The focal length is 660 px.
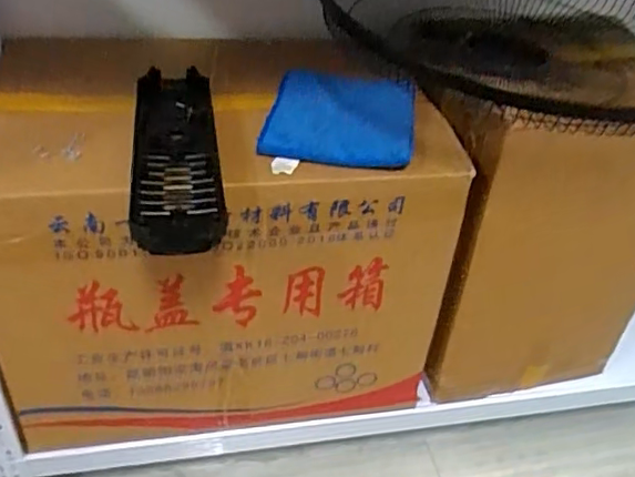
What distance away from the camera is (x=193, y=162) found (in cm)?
71.7

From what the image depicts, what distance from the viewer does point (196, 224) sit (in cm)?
63.3

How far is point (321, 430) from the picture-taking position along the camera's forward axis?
3.471 ft

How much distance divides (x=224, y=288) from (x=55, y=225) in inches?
8.28

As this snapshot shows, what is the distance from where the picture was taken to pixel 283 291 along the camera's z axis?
0.834 meters

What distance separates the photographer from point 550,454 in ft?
3.862

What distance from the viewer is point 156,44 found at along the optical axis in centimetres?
105.3

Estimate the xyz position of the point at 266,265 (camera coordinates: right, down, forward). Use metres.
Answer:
(-0.062, 0.033, 0.801)

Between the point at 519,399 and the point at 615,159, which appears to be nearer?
the point at 615,159

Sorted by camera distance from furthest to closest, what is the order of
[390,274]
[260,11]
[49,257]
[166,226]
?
[260,11] → [390,274] → [49,257] → [166,226]

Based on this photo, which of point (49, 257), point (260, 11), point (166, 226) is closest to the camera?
point (166, 226)

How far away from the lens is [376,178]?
0.744 meters

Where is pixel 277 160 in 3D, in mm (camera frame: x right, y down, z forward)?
(-45, -88, 741)

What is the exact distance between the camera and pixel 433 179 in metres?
0.751

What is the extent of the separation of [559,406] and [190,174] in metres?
0.769

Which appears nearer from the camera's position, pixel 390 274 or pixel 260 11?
pixel 390 274

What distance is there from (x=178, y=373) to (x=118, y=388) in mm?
85

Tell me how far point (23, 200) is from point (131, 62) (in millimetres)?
400

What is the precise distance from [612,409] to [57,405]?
3.159ft

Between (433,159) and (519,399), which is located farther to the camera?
(519,399)

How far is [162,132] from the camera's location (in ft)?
2.584

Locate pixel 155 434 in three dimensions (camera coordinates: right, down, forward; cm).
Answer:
(-23.8, 28.7, 98.4)

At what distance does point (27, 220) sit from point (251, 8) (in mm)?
546
